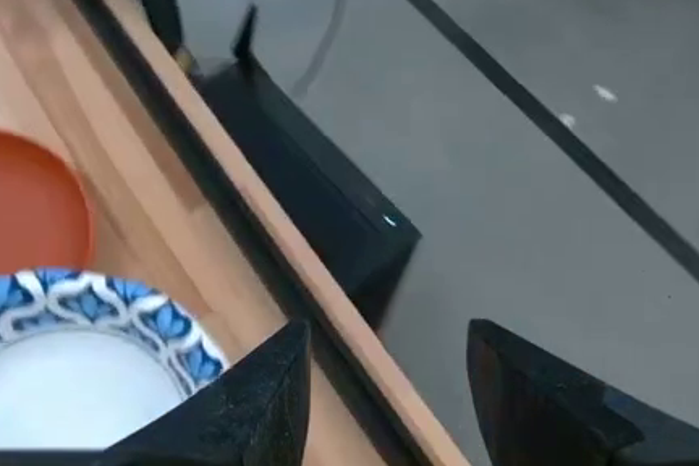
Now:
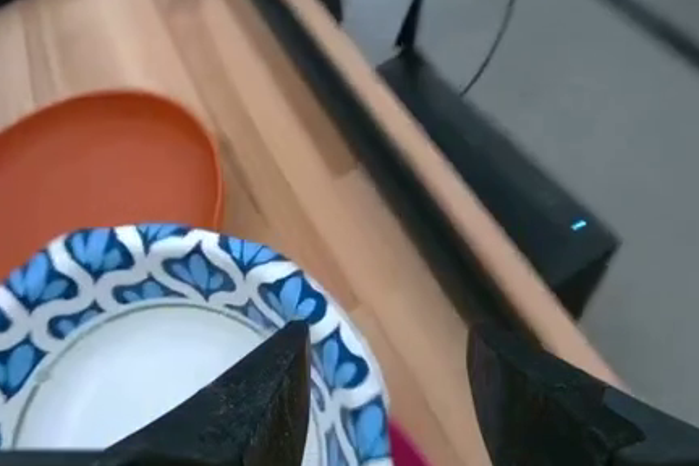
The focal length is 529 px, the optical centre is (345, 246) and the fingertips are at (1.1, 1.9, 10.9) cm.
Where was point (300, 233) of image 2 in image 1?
[159, 259]
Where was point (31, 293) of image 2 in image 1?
out of view
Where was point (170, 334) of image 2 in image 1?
[63, 353]
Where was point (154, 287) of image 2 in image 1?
[49, 317]
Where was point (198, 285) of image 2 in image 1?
[87, 313]
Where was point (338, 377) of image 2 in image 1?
[202, 373]
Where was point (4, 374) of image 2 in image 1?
out of view
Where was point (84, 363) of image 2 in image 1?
out of view
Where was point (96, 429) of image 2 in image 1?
[3, 437]
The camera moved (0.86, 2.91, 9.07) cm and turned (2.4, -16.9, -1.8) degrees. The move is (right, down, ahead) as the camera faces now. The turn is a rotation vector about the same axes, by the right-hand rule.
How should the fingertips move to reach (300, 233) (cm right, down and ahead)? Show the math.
In image 1: (159, 259)
Lens distortion: small
Without the rotation = (159, 259) rotated by (-2.4, 16.9, 1.8) degrees = (321, 277)
Shift in y = 277 - 233 = 44 px
Pixels from centre = 277 - 246 = 31 px
Depth = (focal length * move down - pixels from centre * move ahead) / shift = (529 * 2.91 - 31 * 9.07) / 44 = (1539.39 - 281.17) / 44 = 1258.22 / 44 = 28.6 cm
Right of the camera = (x - centre x) * depth / focal length = (300 - 345) * 28.6 / 529 = -2.4 cm
Down from the camera = (y - centre y) * depth / focal length = (233 - 246) * 28.6 / 529 = -0.7 cm
Offset = (right, down, depth) - fingertips = (-2.4, -0.7, 28.6) - (1.1, 1.9, 10.9) = (-3.5, -2.6, 17.7) cm
Between the fingers? no
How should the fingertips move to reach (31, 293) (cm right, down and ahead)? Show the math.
In image 1: out of view, so can't triangulate
Depth by eye ~ 20.5 cm
Right of the camera = (x - centre x) * depth / focal length = (31 - 345) * 20.5 / 529 = -12.2 cm
Down from the camera = (y - centre y) * depth / focal length = (293 - 246) * 20.5 / 529 = 1.8 cm
Offset = (right, down, depth) - fingertips = (-12.2, 1.8, 20.5) - (1.1, 1.9, 10.9) = (-13.3, -0.1, 9.6) cm
Between the fingers? no
